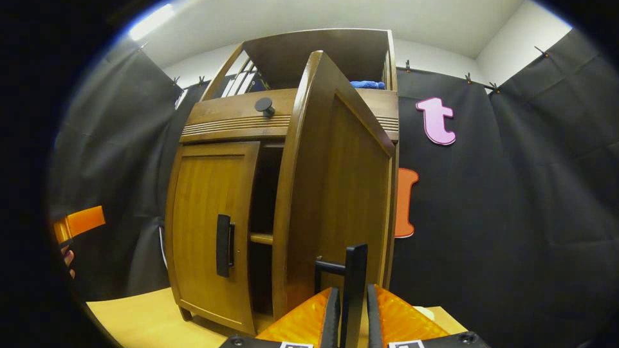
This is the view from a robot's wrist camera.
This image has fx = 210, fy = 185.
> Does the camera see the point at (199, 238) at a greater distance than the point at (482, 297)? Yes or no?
No.
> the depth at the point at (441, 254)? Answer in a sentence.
From the lens, the point at (441, 254) is about 71.6 cm away.
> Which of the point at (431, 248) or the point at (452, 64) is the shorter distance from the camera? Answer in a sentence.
Of the point at (431, 248) and the point at (452, 64), the camera is closer to the point at (431, 248).
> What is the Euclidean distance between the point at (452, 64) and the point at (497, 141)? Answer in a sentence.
distance from the point at (452, 64) to the point at (497, 141) is roughly 115.0 cm
